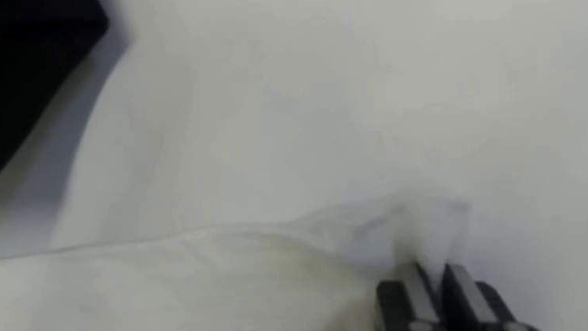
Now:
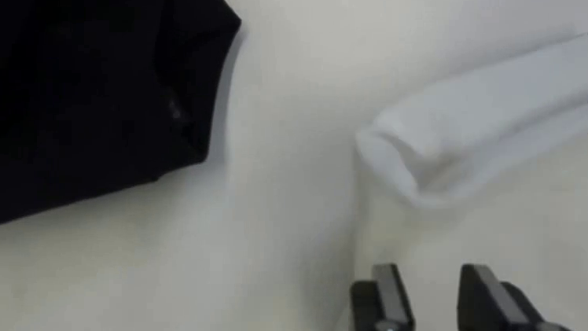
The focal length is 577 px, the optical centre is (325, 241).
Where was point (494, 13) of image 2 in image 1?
[468, 113]
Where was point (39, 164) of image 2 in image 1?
out of view
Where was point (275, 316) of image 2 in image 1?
out of view
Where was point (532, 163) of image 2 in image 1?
out of view
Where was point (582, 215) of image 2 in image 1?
out of view
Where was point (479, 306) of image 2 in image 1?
on the gripper
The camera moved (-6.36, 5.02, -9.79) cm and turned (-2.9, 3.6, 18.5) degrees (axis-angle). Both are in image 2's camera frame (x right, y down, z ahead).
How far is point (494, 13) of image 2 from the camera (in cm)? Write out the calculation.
In image 1: (468, 113)
Lens distortion: small
Without the rotation = (468, 113) rotated by (2.9, -3.6, -18.5) degrees = (380, 51)
Parallax in x = 380 - 494 = -114 px
Pixels from centre = 380 - 325 = 55 px
Depth = (focal length · move right - pixels from centre · move ahead) / parallax = (577 · (-6.36) - 55 · (-9.79)) / (-114) = (-3669.72 - (-538.45)) / (-114) = -3131.27 / (-114) = 27.5 cm
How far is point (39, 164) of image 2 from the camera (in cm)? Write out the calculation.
In image 1: out of view, so can't triangulate
Estimated depth ≈ 24.0 cm
